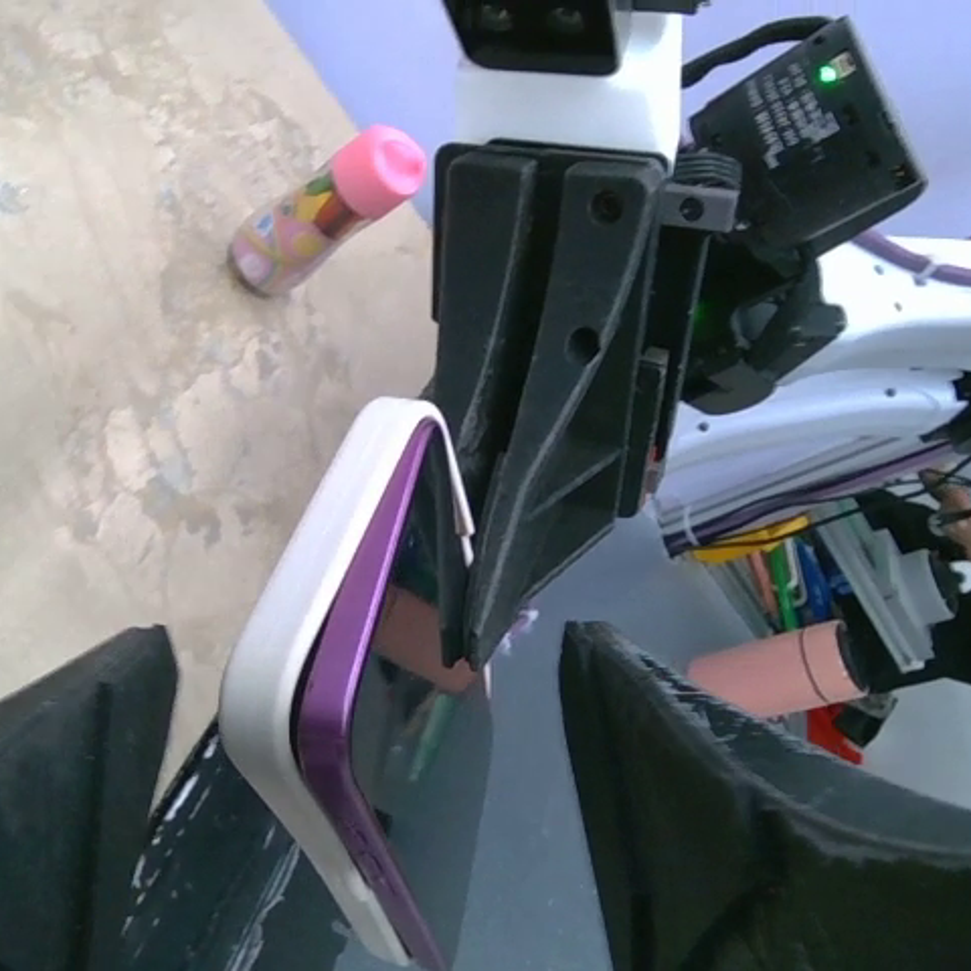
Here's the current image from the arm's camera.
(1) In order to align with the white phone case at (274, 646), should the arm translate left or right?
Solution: Left
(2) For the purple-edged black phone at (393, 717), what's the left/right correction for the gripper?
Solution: 0.4 cm to the right
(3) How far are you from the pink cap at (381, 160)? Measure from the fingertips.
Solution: 36.9 cm
